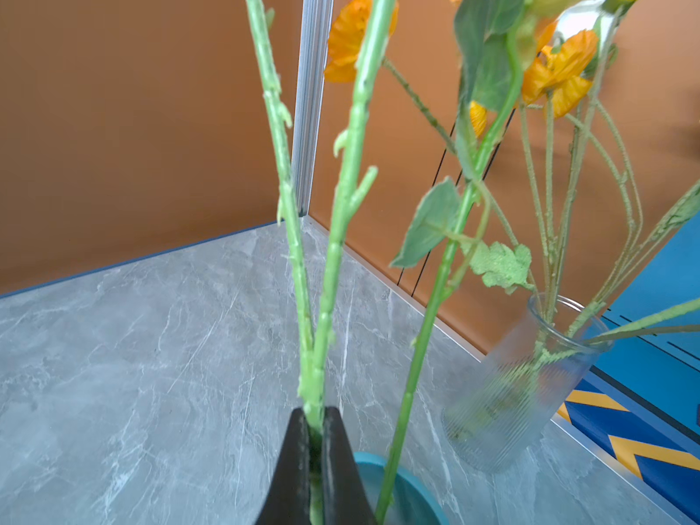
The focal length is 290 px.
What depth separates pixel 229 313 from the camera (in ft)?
1.532

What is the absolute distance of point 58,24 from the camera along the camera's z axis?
13.64 inches

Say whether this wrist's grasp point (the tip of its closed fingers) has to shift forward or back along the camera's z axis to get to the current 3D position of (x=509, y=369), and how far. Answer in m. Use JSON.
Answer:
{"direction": "forward", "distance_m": 0.234}

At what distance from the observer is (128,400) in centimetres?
33.5

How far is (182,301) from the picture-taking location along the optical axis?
1.523 feet

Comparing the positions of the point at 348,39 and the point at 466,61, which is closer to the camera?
the point at 466,61

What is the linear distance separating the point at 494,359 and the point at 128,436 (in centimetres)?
41.3

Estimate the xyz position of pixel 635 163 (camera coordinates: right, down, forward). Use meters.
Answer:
(0.308, -0.102, 0.355)

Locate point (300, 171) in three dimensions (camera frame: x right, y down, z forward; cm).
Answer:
(-12.9, -21.7, 73.3)

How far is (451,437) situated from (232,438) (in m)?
0.269

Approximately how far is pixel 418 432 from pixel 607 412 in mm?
267

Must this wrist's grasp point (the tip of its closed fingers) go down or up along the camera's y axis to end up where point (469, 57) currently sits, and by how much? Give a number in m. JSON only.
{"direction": "up", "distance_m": 0.113}

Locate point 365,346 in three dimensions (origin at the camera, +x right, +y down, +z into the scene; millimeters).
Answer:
(21, 124, 476)

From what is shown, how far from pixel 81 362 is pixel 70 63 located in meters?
0.392

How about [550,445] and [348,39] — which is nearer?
[348,39]

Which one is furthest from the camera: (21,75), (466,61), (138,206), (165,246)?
(165,246)

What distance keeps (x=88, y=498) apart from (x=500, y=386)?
0.427 metres

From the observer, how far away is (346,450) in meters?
0.075

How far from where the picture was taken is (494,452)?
36.1 centimetres

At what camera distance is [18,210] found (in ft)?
1.345

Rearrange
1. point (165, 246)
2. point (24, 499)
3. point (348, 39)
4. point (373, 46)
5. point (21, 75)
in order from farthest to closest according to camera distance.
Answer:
point (165, 246) > point (21, 75) > point (24, 499) > point (348, 39) > point (373, 46)

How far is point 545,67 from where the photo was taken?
0.754ft

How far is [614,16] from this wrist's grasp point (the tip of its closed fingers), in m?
0.303

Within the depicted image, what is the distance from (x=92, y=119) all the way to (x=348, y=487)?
1.962ft

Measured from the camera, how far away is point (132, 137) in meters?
0.467

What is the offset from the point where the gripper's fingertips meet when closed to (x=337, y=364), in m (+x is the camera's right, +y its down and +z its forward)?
(-0.010, 0.093, 0.344)

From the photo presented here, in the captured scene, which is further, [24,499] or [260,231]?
[260,231]
